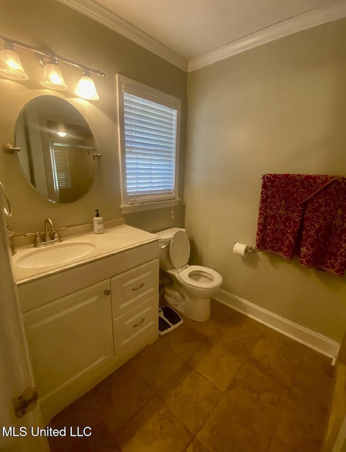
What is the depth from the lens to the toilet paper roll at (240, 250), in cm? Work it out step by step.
Edges: (232, 247), (247, 251)
Physical size parallel to the image plane: about 13.9 cm
Size in pixels = sqrt((247 - 232)^2 + (251 - 247)^2) = 16 px
Focal length: about 200 px
Distance = focal length * physical size / size in pixels = 200 * 13.9 / 16 = 173.8 cm
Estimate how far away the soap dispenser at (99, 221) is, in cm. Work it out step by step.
Edges: (97, 209), (99, 233)
Physical size parallel to the image plane: about 19.1 cm
Size in pixels = sqrt((99 - 97)^2 + (233 - 209)^2) = 24 px
Distance = focal length * physical size / size in pixels = 200 * 19.1 / 24 = 159.2 cm
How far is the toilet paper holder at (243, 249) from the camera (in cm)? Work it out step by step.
Edges: (233, 244), (257, 251)
Physical size parallel to the image plane: about 23.1 cm
Size in pixels = sqrt((257 - 233)^2 + (251 - 244)^2) = 25 px
Distance = focal length * physical size / size in pixels = 200 * 23.1 / 25 = 184.8 cm
